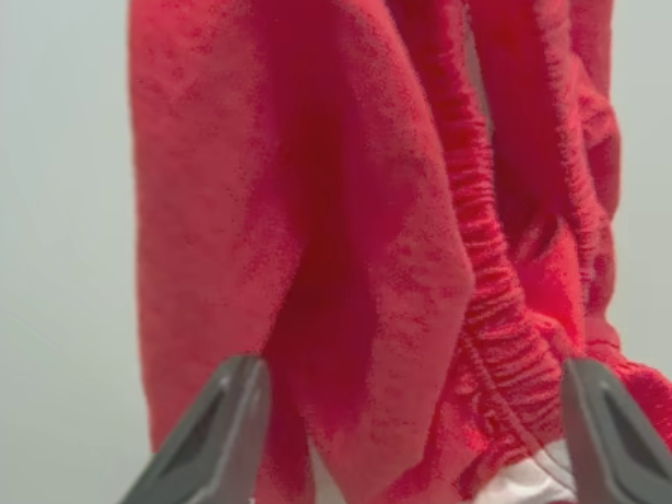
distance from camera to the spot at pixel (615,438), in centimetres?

8.7

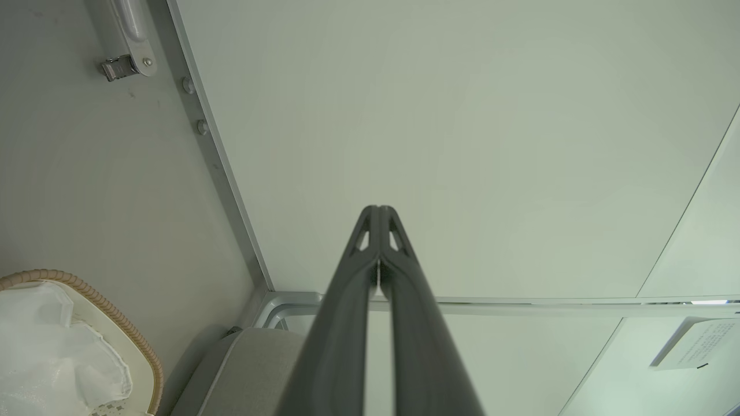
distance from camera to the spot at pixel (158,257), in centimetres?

58.1

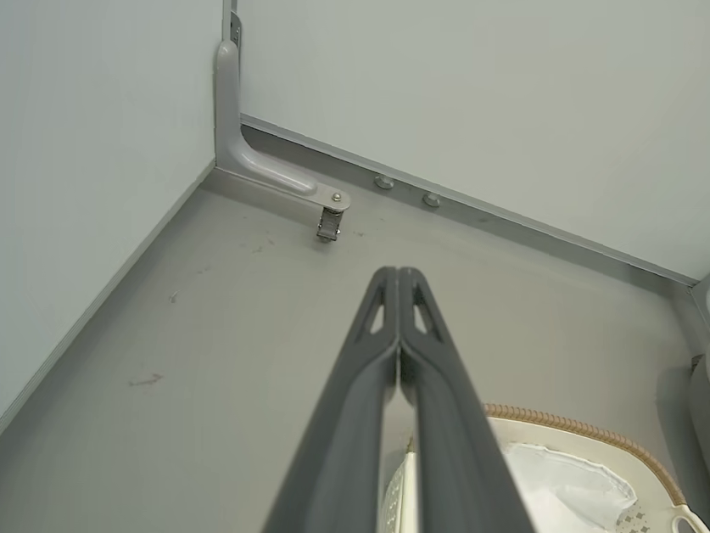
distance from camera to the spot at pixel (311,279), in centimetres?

63.4

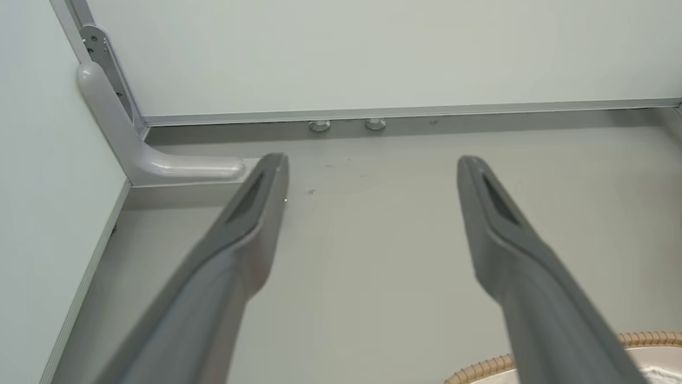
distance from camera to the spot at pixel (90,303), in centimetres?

56.5

